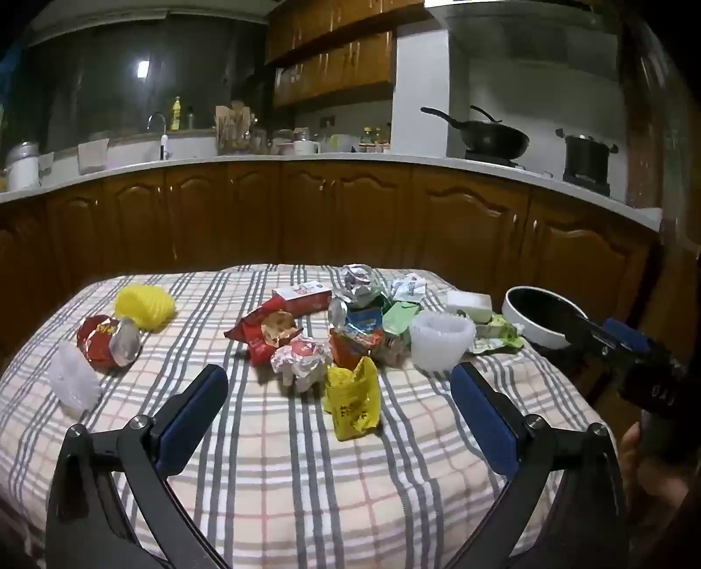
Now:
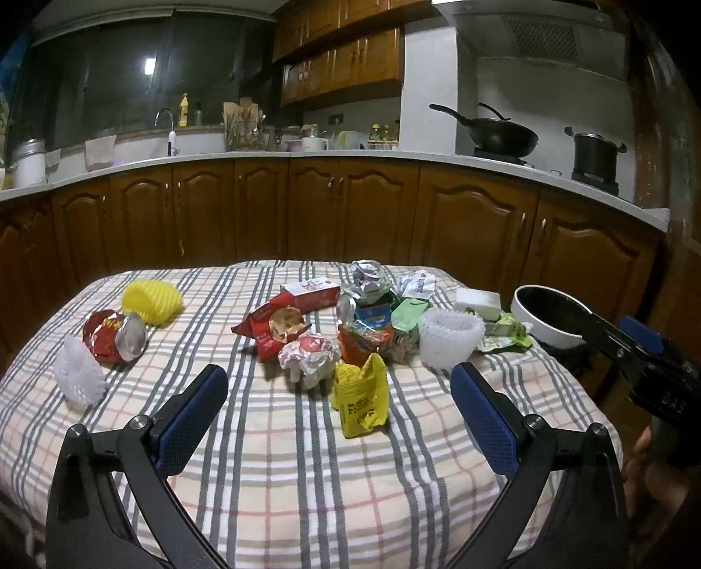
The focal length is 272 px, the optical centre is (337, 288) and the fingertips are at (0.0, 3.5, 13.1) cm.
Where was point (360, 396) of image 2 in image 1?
[353, 398]
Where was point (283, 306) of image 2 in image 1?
[275, 310]
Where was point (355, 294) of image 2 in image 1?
[346, 298]
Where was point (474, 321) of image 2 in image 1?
[465, 323]
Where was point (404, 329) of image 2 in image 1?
[395, 332]
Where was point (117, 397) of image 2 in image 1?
[112, 402]
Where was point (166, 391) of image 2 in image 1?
[161, 396]
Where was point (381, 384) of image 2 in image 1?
[373, 387]
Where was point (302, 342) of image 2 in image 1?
[294, 346]
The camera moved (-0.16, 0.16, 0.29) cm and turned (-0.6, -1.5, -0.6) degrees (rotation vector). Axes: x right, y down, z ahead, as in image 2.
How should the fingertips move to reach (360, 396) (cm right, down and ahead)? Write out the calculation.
Match in image 1: (353, 398)
Lens distortion: small
Corrected for the turn = (353, 398) rotated by (0.6, 1.5, 0.6) degrees = (359, 395)
Shift in x = 359 − 360 = -1 px, too small to triangulate
Depth by eye ≈ 20.6 cm
Right of the camera ≈ 1.8 cm
Down from the camera ≈ 8.7 cm
From the fingertips = (right, down, depth) − fingertips = (1.8, 8.7, 20.6) − (0.0, 3.5, 13.1) = (1.8, 5.2, 7.5) cm
Between the fingers? no
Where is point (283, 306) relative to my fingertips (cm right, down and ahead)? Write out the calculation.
Match in image 1: (275, 310)
Lens distortion: small
Corrected for the turn = (275, 310) rotated by (0.6, 1.5, 0.6) degrees = (282, 306)
Shift in x = 282 − 283 = -1 px, too small to triangulate
Depth by eye ≈ 30.6 cm
Right of the camera = (x − centre x) × depth ÷ focal length = (283 − 337) × 30.6 ÷ 272 = -6.1 cm
Down from the camera = (y − centre y) × depth ÷ focal length = (306 − 288) × 30.6 ÷ 272 = 2.0 cm
From the fingertips = (right, down, depth) − fingertips = (-6.1, 2.0, 30.6) − (0.0, 3.5, 13.1) = (-6.1, -1.5, 17.5) cm
Between the fingers? no
